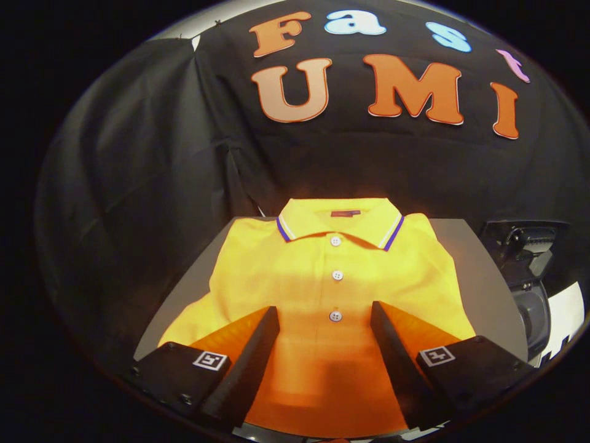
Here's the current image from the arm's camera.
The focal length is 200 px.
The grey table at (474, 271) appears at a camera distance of 15.5 cm.
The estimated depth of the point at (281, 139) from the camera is 78.3 cm.
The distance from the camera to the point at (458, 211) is 68.4 cm.
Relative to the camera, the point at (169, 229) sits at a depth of 64.9 cm.
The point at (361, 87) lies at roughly 53.6 cm from the camera.
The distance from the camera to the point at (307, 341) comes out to 12.6 cm.
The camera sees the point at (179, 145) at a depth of 62.0 cm.
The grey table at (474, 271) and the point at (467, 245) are 5.6 cm apart.
